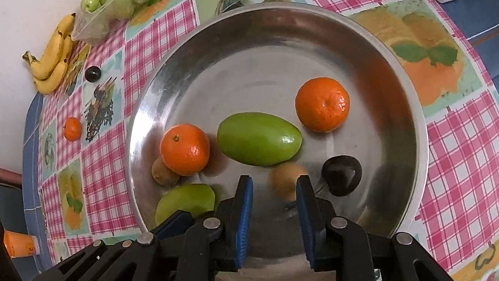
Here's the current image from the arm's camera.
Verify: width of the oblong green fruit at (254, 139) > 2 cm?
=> yes
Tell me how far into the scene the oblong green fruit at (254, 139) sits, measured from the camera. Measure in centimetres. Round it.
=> 14 cm
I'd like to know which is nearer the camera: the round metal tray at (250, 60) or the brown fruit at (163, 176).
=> the brown fruit
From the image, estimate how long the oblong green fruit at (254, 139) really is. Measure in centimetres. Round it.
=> 6 cm
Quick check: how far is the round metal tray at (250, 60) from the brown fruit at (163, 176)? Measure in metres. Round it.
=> 0.13 m
